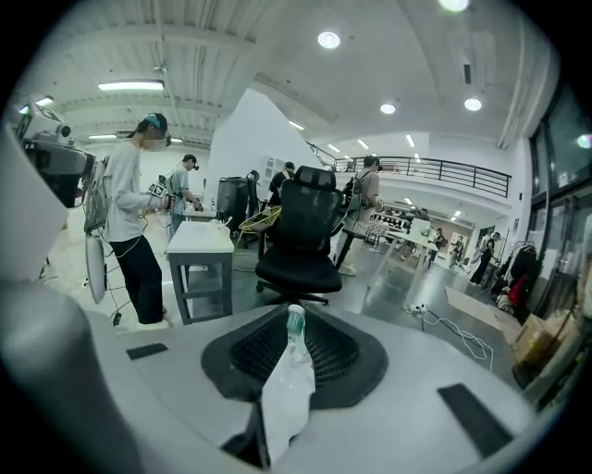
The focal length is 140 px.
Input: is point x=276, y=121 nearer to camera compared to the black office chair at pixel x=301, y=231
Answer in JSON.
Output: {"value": false}
